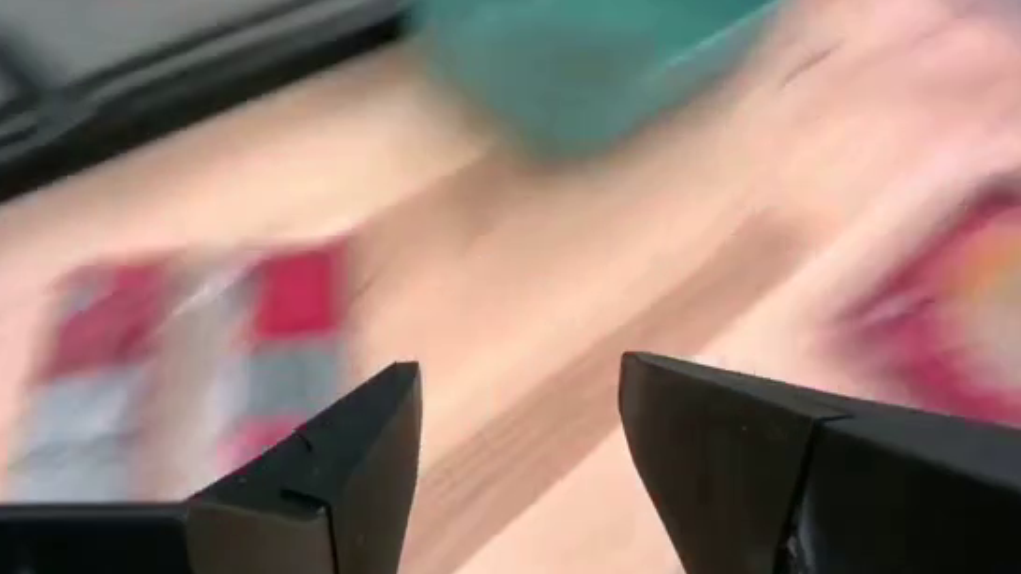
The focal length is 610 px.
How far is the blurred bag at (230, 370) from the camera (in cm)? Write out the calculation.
Real size ≈ 10.5 cm
Opposite edges: (27, 394), (344, 358)
Apparent size = √((344 − 27)² + (394 − 358)²) = 319 px
Distance from the camera = focal length × real size ÷ apparent size = 610 × 10.5 ÷ 319 = 20.1 cm
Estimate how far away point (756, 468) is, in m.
0.065
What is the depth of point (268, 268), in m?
0.238
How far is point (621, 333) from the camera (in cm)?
23.4
